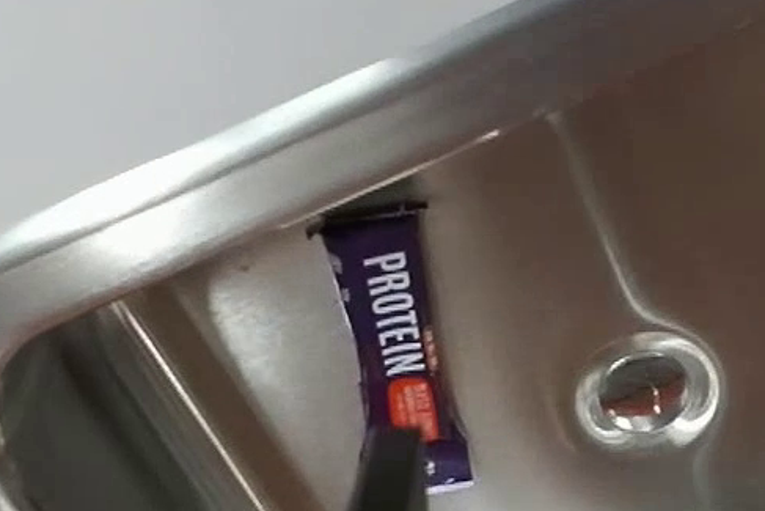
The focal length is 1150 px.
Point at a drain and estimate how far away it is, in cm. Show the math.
Position in the image: (651, 384)
Edge pixels: (576, 396), (719, 383)
Apparent size = sqrt((719 - 576)**2 + (396 - 383)**2) = 144 px
Real size ~ 6.7 cm
Distance from the camera = focal length * real size / apparent size = 1150 * 6.7 / 144 = 53.5 cm
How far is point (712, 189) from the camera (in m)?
0.488
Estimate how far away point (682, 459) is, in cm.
55.5
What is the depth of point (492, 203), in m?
0.484
